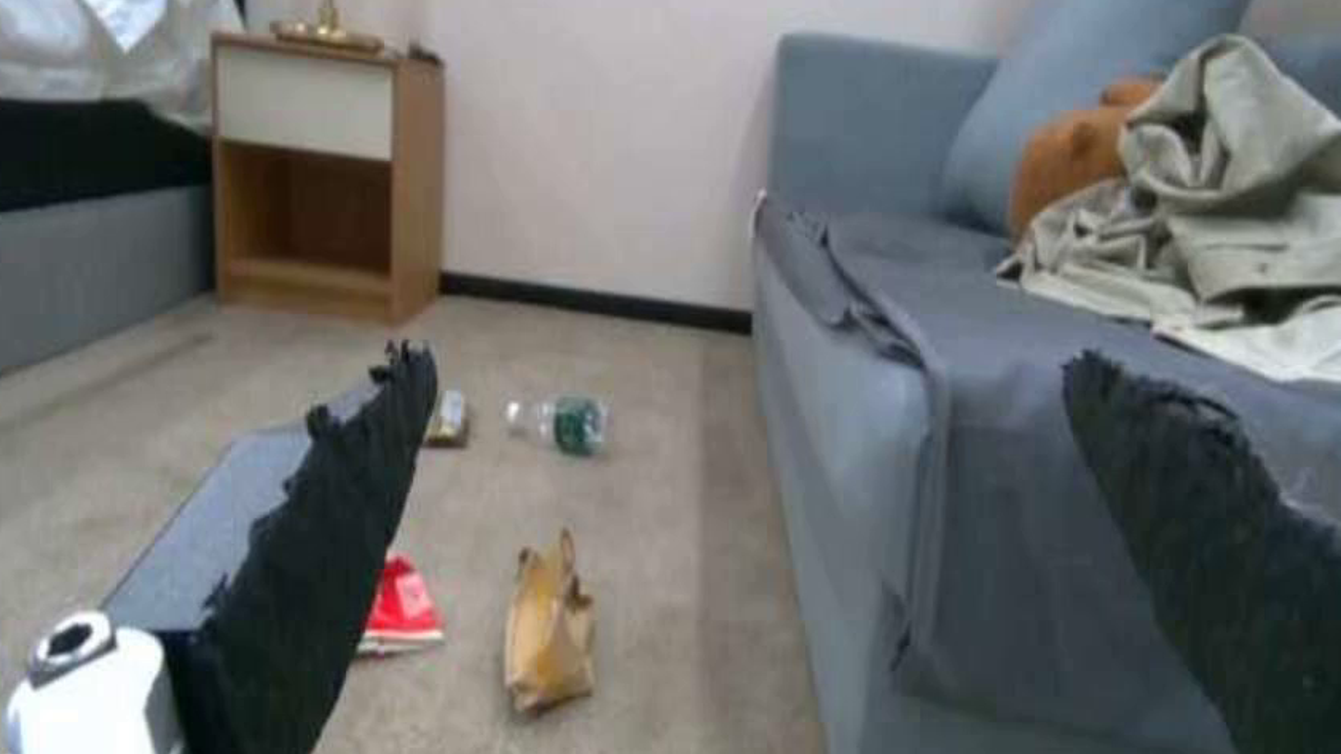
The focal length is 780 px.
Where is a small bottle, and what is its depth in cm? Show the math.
Position in the image: (571, 423)
Edge pixels: (506, 418), (605, 429)
Size in pixels = sqrt((605 - 506)**2 + (429 - 418)**2) = 100 px
Real size ~ 16.9 cm
Depth = focal length * real size / size in pixels = 780 * 16.9 / 100 = 131.8 cm
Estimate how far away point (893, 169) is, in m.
1.817
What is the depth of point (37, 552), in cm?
83.2
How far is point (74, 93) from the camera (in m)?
1.286
